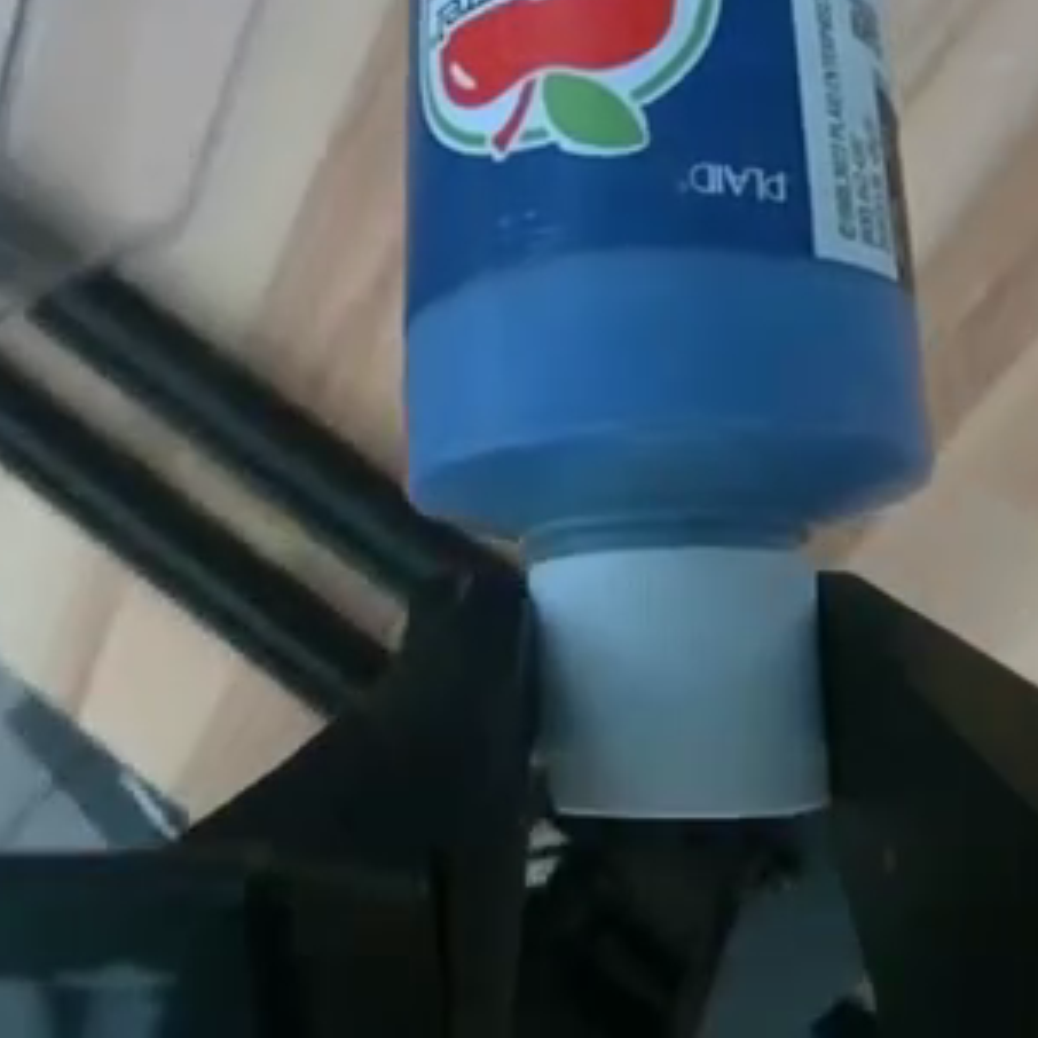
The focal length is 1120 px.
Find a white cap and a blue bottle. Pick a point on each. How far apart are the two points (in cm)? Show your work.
White cap: pixel (685, 723), depth ≈ 8.8 cm
Blue bottle: pixel (661, 321), depth ≈ 8.3 cm
Gap in the image plane ≈ 3.1 cm
Depth gap = 8.8 - 8.3 = 0.5 cm
Straight-line distance = sqrt(gap in the image plane^2 + depth gap^2) = sqrt(3.1^2 + 0.5^2) = 3.1 cm
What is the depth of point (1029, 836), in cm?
6.2
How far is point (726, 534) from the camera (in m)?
0.092
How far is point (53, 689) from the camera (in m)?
0.380
